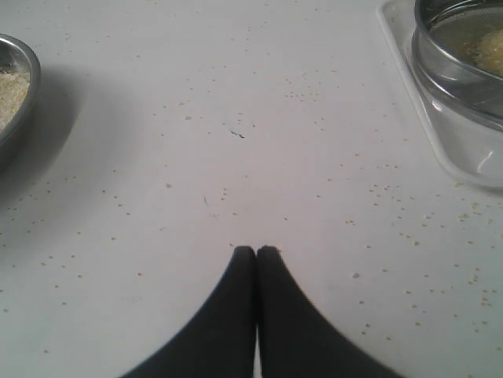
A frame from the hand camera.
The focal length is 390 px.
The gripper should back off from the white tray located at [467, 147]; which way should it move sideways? left
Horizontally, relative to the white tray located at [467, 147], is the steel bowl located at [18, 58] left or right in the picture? left
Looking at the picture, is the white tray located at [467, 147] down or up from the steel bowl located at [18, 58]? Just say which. down
